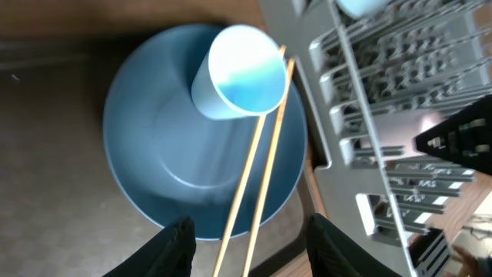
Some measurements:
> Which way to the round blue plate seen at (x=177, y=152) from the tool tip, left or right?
left
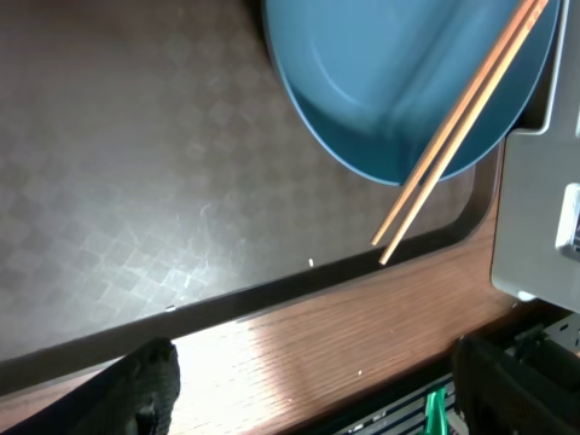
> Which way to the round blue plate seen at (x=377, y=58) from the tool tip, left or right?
right
